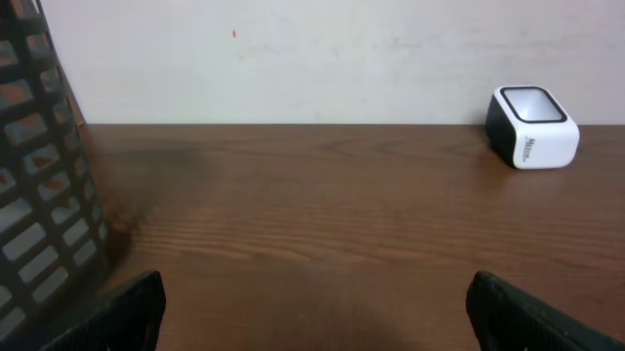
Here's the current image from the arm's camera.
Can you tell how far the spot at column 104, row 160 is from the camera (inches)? 19.7 inches
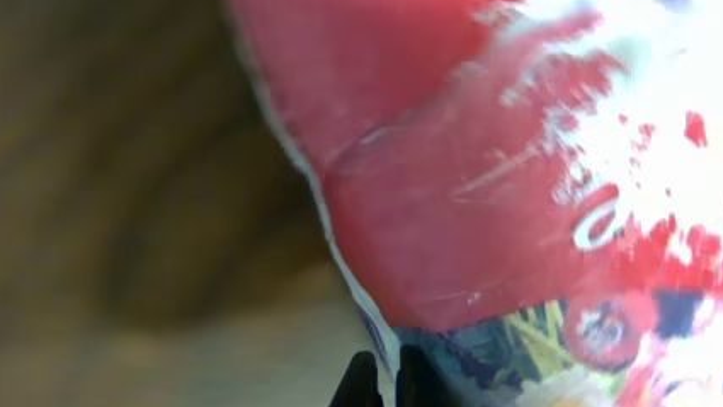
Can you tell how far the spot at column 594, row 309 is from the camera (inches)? 3.4 inches
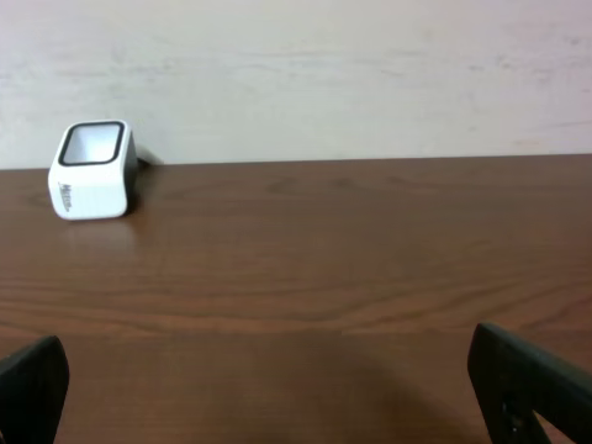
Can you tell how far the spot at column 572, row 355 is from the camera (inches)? 12.3 inches
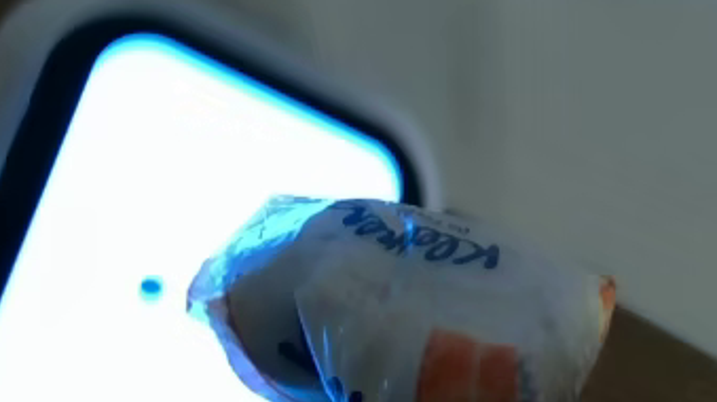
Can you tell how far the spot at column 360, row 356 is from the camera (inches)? 2.9 inches
